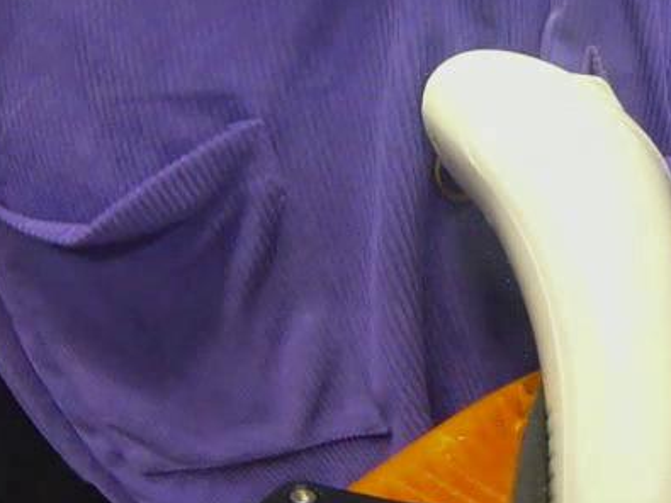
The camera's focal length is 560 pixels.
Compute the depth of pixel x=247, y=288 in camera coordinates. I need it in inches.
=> Maybe 8.1in.
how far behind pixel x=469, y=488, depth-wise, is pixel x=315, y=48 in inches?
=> Close to 3.2in.
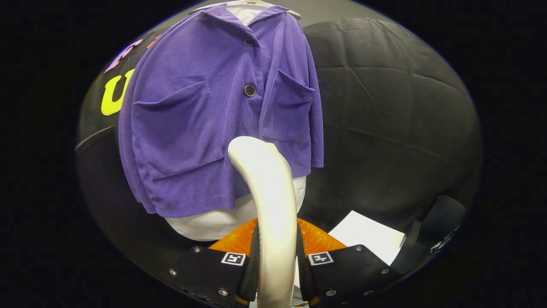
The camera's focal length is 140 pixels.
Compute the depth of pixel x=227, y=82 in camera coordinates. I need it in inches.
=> Maybe 5.7in.
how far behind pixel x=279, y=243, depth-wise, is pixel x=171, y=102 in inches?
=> Close to 0.8in.
